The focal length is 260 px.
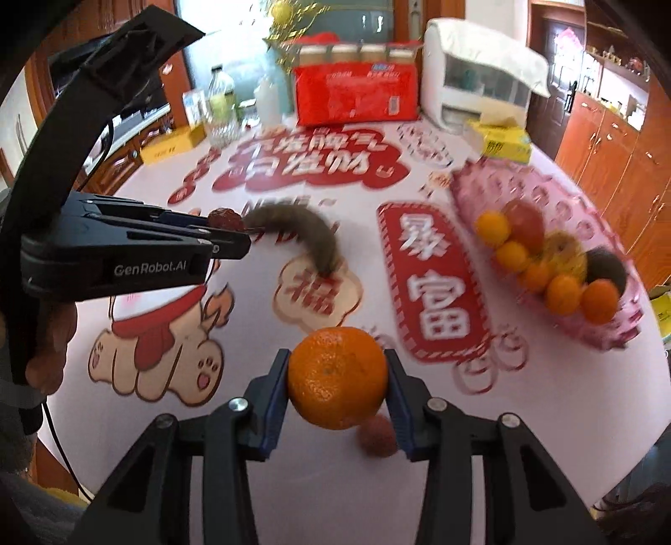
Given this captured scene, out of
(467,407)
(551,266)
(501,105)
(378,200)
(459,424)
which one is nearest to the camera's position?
(459,424)

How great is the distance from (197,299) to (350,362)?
0.207 meters

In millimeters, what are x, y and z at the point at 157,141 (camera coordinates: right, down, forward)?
(-497, -409, 497)

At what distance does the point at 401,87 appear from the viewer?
43.2 centimetres

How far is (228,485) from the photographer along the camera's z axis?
0.145ft

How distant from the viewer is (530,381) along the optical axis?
16.9cm

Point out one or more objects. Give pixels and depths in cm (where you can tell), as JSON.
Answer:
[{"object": "orange", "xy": [338, 377], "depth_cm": 9.1}, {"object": "small pinkish-red fruit", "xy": [376, 436], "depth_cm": 14.0}, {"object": "red fruit", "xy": [224, 219], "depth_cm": 16.0}, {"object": "yellow tissue pack", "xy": [503, 141], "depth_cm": 36.7}, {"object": "white appliance", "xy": [474, 80]}]

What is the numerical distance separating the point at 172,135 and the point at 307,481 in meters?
0.790

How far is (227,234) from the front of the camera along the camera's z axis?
0.143m

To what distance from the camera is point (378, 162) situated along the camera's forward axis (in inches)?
14.90

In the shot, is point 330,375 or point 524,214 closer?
point 330,375

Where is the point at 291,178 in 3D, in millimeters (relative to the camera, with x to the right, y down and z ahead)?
(-68, -166, 359)

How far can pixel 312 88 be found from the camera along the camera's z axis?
16.27 inches

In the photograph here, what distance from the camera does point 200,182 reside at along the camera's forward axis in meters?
0.388

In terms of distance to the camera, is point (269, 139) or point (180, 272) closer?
point (180, 272)

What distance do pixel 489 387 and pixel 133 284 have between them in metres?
0.237

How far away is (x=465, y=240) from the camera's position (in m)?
0.268

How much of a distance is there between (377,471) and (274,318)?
153 millimetres
